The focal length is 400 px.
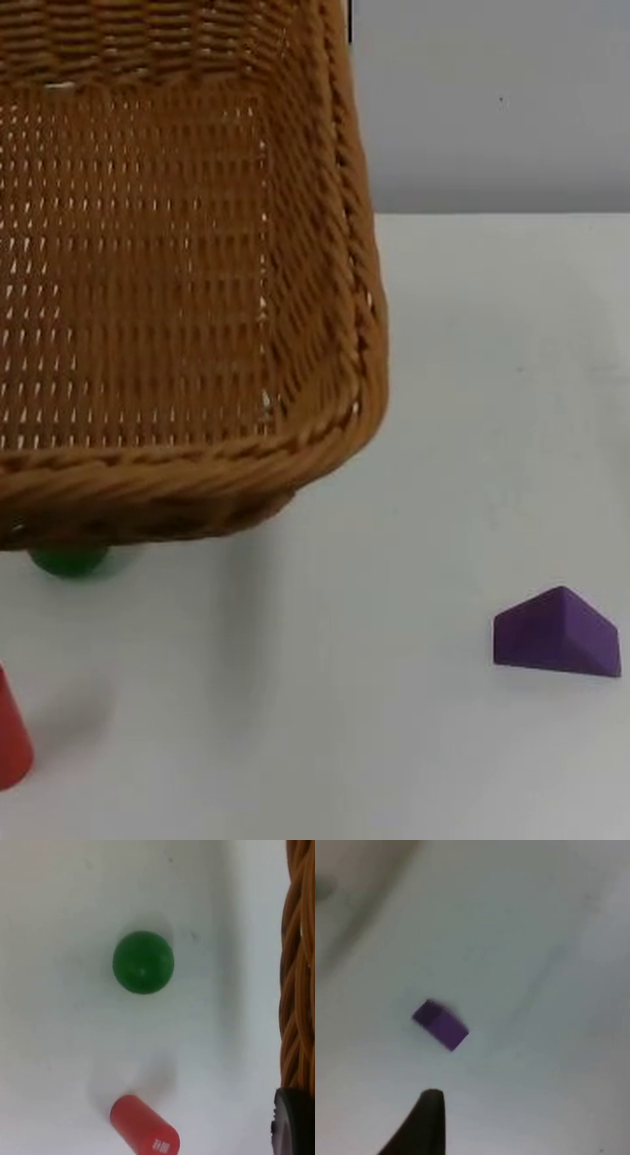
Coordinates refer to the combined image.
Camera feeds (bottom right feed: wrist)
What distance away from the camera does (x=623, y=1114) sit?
1.192 feet

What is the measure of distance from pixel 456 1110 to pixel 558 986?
0.160m

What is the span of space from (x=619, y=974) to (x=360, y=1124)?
0.962 ft

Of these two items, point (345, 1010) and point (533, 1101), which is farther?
point (345, 1010)

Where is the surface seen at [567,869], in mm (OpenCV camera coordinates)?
(105, -142, 454)

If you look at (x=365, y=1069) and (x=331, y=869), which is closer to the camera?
(x=365, y=1069)

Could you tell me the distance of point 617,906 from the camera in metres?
0.434

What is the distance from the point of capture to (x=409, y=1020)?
0.410 meters

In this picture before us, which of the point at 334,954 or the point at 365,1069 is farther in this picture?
the point at 334,954

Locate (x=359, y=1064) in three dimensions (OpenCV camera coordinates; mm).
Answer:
(-113, 68, 398)

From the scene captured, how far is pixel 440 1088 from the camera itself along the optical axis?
1.259ft

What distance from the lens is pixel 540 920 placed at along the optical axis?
43.5 cm

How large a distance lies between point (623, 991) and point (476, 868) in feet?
0.698

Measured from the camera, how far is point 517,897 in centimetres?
44.7

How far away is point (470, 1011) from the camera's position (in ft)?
1.334

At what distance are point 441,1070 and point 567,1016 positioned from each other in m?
0.135

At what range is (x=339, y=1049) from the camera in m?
0.406
